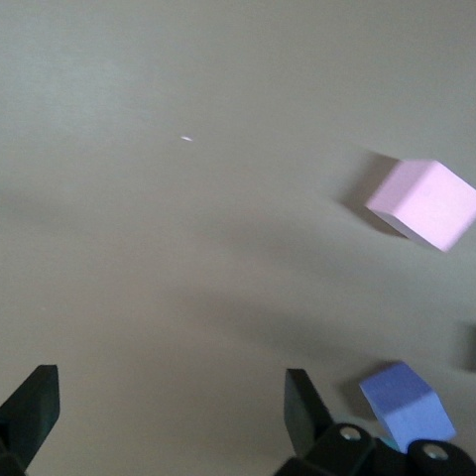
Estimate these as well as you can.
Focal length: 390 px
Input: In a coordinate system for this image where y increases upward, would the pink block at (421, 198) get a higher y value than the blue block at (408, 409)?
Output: yes
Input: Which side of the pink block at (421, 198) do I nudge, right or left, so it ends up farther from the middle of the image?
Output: left
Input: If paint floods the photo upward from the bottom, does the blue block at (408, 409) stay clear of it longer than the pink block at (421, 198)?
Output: no
